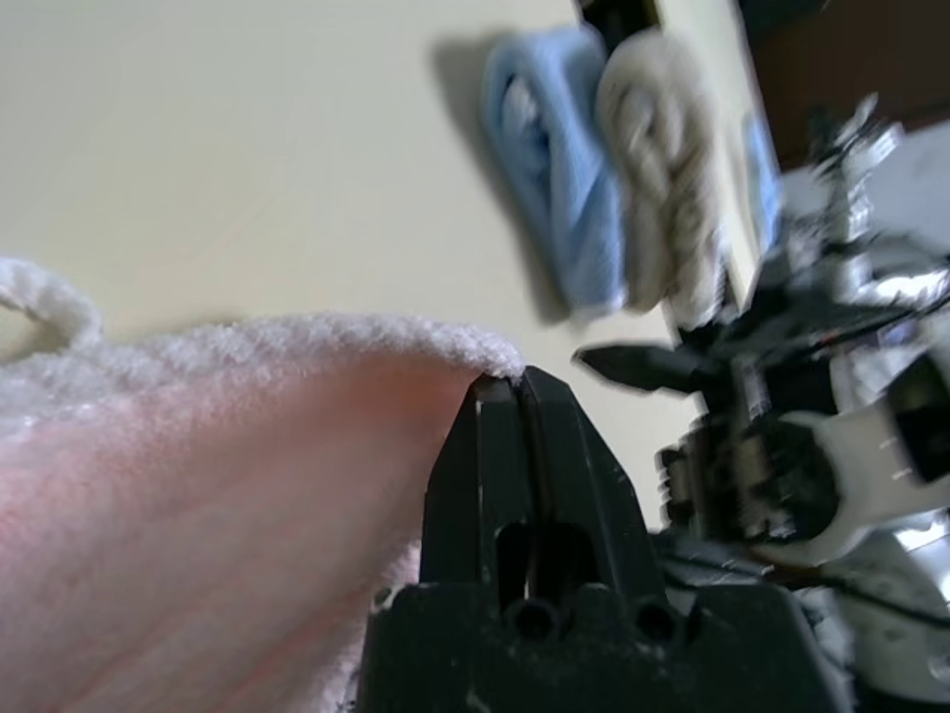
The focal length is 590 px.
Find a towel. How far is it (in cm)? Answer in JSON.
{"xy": [655, 107], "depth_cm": 31.9}
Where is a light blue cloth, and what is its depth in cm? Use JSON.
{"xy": [542, 77], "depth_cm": 29.7}
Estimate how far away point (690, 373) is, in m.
0.245
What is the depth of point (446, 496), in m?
0.087
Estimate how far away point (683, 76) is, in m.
0.325
